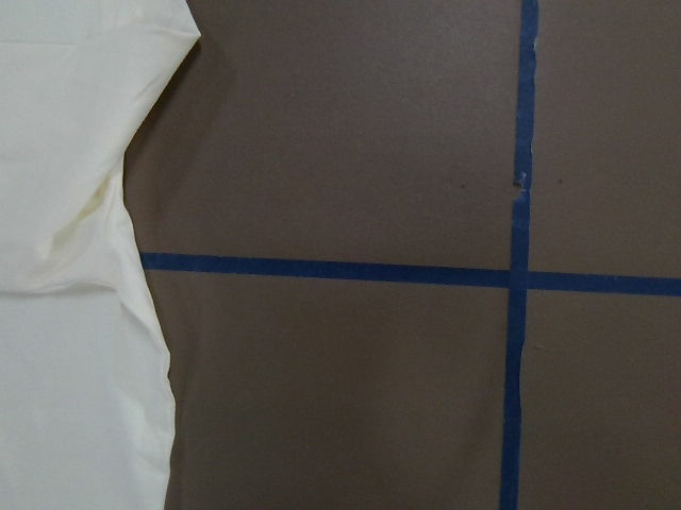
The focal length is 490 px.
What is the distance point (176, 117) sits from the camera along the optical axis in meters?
0.295

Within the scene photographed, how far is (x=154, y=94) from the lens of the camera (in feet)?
0.944

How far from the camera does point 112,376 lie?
285mm

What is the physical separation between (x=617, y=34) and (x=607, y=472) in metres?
0.249

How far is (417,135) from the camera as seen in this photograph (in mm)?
286

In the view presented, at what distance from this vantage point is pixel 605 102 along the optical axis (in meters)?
0.282

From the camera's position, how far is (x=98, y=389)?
28.5cm

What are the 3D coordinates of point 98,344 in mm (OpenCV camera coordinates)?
(-142, 53, 286)

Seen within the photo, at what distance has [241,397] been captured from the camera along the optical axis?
0.935ft

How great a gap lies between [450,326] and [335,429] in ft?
0.289

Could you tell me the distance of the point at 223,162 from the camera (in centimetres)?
29.2

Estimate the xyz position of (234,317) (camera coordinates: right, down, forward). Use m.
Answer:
(-0.063, 0.037, 0.287)

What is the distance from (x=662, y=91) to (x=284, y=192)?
0.224 metres

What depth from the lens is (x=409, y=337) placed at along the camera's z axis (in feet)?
0.923

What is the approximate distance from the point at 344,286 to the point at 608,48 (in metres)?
0.205

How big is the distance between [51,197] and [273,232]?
131 mm

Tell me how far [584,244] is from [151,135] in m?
0.261

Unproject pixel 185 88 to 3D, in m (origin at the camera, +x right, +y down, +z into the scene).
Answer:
(-0.094, -0.099, 0.296)
